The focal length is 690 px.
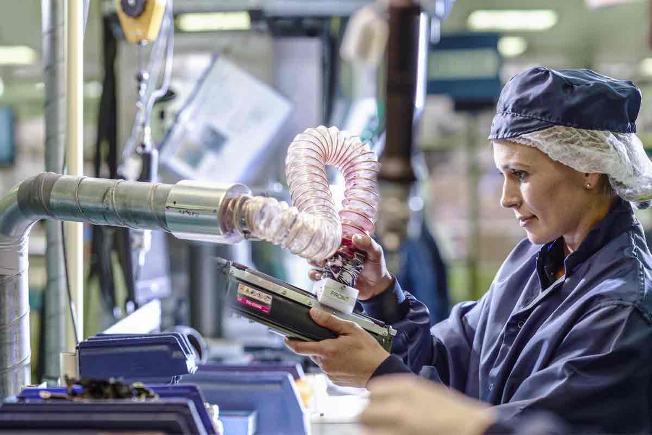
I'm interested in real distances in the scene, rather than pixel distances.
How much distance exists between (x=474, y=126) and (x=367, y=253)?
8.56 ft

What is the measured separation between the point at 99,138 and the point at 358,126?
1258 millimetres

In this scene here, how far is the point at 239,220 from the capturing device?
113 cm

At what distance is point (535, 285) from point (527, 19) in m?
2.93

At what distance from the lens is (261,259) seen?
3.42 metres

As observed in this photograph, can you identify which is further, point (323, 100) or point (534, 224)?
point (323, 100)

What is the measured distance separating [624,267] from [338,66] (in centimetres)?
205

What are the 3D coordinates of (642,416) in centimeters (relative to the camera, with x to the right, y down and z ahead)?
(62, 39, 135)

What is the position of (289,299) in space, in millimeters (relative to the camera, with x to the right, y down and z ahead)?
(-71, 160, 1350)

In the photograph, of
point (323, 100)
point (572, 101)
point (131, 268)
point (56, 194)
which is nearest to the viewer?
point (56, 194)

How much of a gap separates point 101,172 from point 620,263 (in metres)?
2.61

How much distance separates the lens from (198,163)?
3.32 meters

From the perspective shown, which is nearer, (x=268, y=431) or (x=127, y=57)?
(x=268, y=431)

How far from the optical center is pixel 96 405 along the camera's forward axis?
3.26ft

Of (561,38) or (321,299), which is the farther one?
(561,38)

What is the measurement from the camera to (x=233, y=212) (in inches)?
44.4

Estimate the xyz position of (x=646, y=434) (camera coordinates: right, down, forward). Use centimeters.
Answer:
(63, 43, 136)

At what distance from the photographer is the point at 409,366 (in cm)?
167

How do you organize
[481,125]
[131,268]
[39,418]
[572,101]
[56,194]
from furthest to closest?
[481,125] → [131,268] → [572,101] → [56,194] → [39,418]

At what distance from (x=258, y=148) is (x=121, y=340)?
2.15 m

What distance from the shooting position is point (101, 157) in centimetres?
337

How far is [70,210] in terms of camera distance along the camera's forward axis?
4.07 feet

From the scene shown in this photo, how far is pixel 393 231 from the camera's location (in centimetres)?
89
